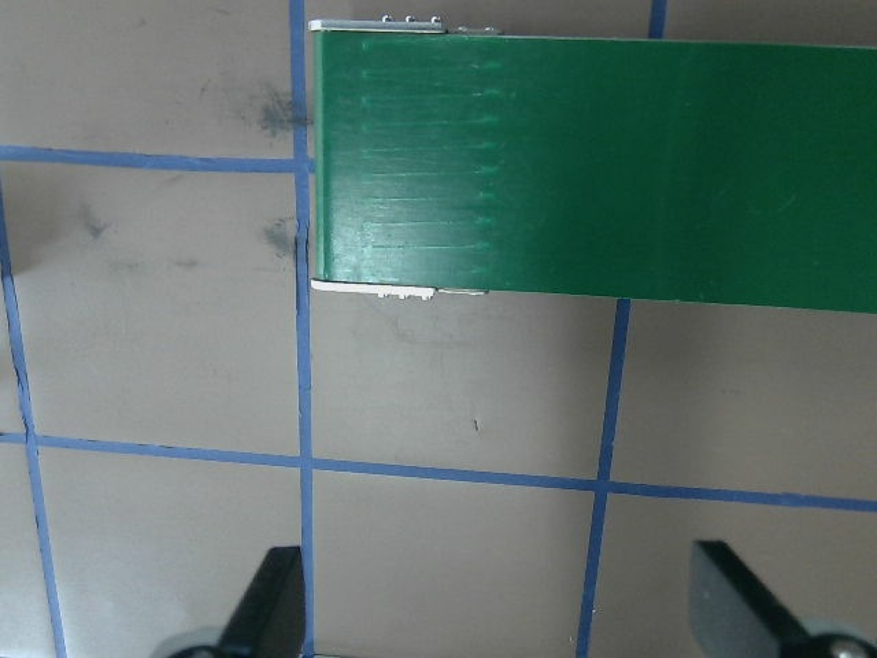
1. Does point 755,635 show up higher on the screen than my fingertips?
no
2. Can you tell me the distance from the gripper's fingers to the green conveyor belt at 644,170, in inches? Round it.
11 in
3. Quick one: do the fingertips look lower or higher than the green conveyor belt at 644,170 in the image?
lower
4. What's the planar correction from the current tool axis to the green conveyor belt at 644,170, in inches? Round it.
right: 4 in / up: 5 in
